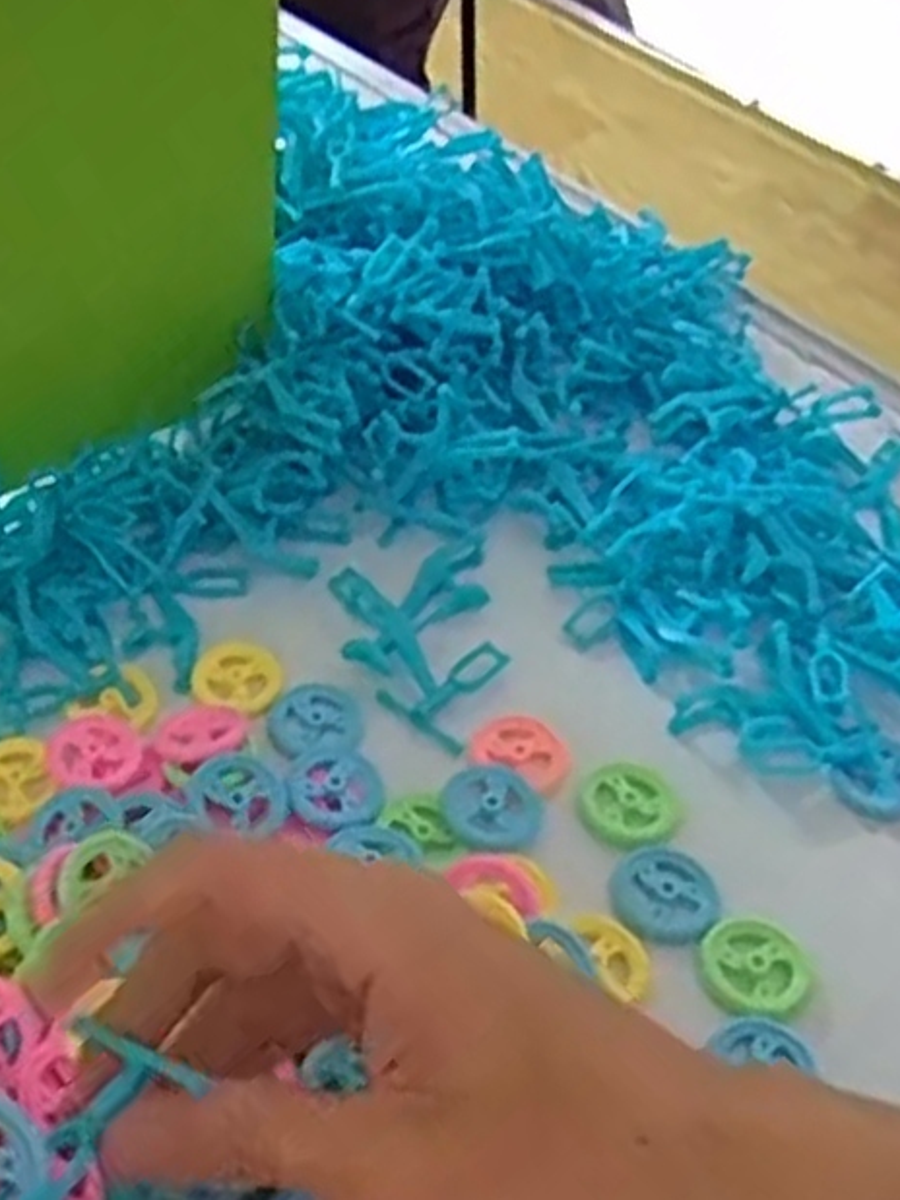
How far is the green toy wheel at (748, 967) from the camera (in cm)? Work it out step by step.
Opposite edges: (697, 967), (812, 967)
Real size ≈ 3.2 cm
Size in pixels = 812 - 697 = 115 px
Focal length ≈ 1420 px
Depth = focal length * real size / size in pixels = 1420 * 3.2 / 115 = 39.5 cm
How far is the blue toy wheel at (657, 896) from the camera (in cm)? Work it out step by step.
Opposite edges: (608, 896), (719, 896)
Real size ≈ 3.2 cm
Size in pixels = 719 - 608 = 111 px
Depth = focal length * real size / size in pixels = 1420 * 3.2 / 111 = 40.9 cm
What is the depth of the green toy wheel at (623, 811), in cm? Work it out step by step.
Opposite edges: (578, 809), (682, 809)
Real size ≈ 3.2 cm
Size in pixels = 682 - 578 = 104 px
Depth = focal length * real size / size in pixels = 1420 * 3.2 / 104 = 43.7 cm
